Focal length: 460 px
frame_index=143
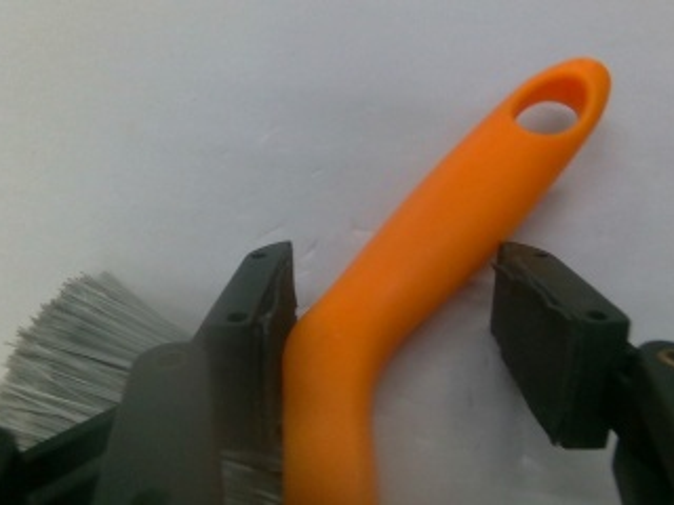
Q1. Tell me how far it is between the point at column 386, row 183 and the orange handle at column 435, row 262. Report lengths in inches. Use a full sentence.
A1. The distance of the point at column 386, row 183 from the orange handle at column 435, row 262 is about 1.7in.

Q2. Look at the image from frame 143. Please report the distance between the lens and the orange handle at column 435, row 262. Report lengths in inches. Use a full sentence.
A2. From the look of it, the orange handle at column 435, row 262 is 3.4in from the camera.

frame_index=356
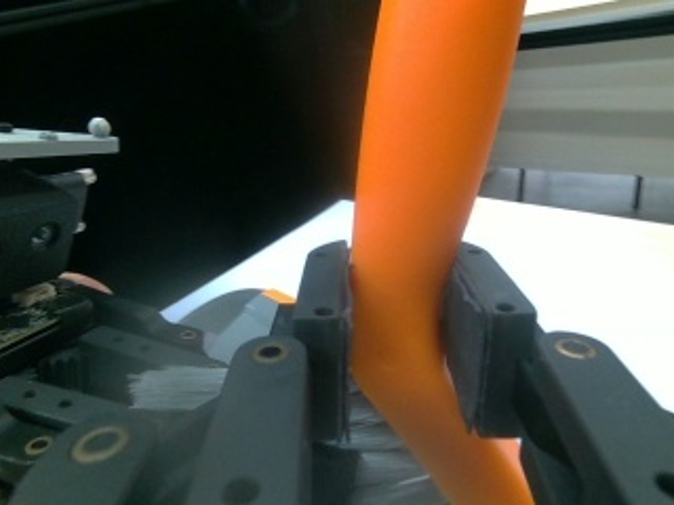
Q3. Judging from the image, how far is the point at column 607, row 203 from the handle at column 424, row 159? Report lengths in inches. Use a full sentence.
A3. The real-world distance between the point at column 607, row 203 and the handle at column 424, row 159 is approximately 73.0in.

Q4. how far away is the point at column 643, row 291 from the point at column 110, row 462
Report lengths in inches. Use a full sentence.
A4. Between the point at column 110, row 462 and the point at column 643, row 291, the distance is 14.4in.

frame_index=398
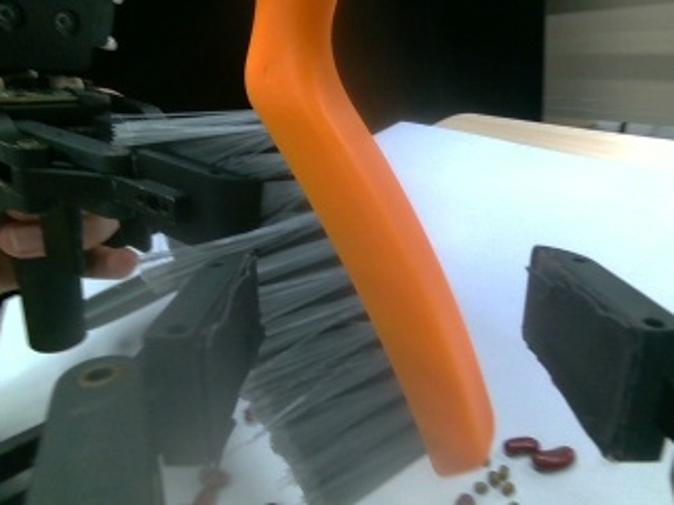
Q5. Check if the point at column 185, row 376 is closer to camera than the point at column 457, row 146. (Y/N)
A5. Y

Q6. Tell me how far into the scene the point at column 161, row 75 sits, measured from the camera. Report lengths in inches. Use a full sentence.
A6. The z-distance from the camera to the point at column 161, row 75 is 37.4in.

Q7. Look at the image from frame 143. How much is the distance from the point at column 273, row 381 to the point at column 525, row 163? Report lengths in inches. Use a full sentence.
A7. distance from the point at column 273, row 381 to the point at column 525, row 163 is roughly 2.6in

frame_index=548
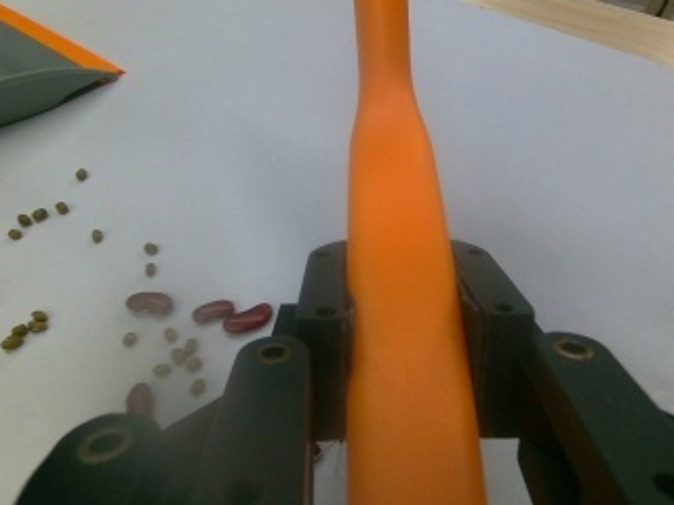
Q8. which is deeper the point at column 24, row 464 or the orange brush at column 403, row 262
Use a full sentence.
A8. For the point at column 24, row 464 versus the orange brush at column 403, row 262, the deeper object is the point at column 24, row 464.

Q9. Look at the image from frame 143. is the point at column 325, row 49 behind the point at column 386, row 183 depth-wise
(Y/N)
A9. Y

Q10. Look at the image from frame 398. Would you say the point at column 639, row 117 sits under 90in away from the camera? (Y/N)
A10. Y

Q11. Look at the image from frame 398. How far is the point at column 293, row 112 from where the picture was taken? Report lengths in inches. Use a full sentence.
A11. The distance from the camera to the point at column 293, row 112 is 3.8in.

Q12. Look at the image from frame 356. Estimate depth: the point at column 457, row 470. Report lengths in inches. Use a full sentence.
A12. The point at column 457, row 470 appears at a camera distance of 3.6in.

